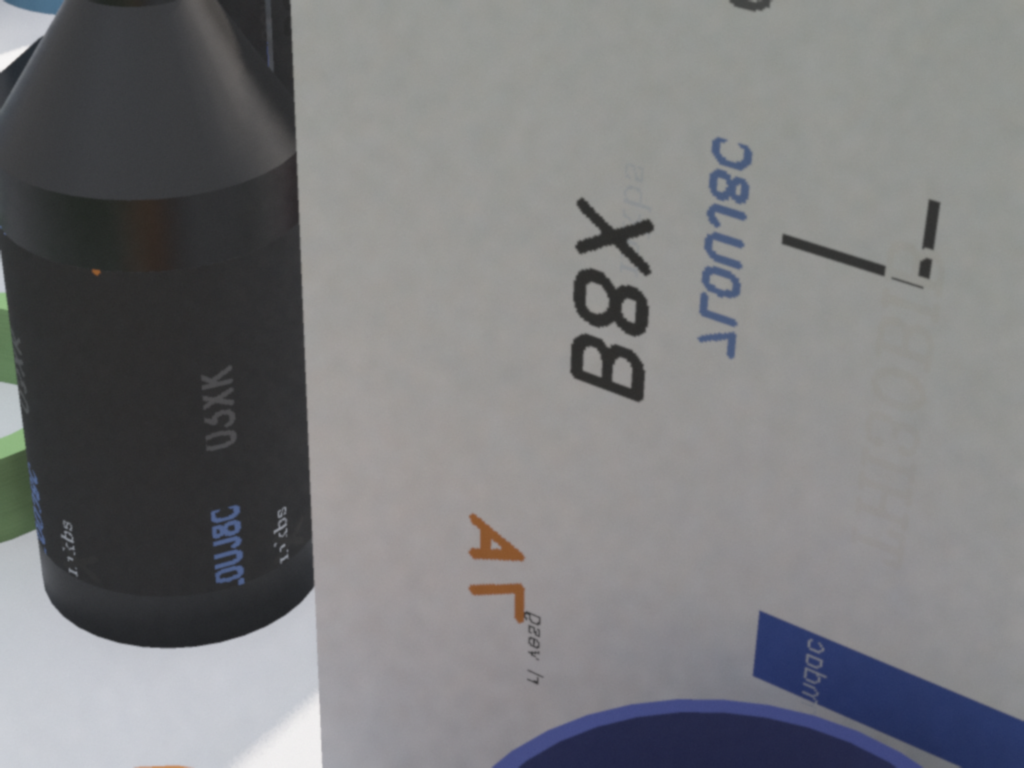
Which of these two is further from the camera: pixel (1009,457), pixel (392,322)?
Answer: pixel (392,322)
Compute the depth of pixel (881,129) in camera coordinates. In mm, please.
Answer: 276
How far from the camera would you say pixel (486,46) is, in mm?
Answer: 310
In this picture, how far from the camera is pixel (759,680), in mm?
Answer: 333
Is pixel (211,463) more in the foreground than pixel (810,253)? Yes or no?
Answer: No.
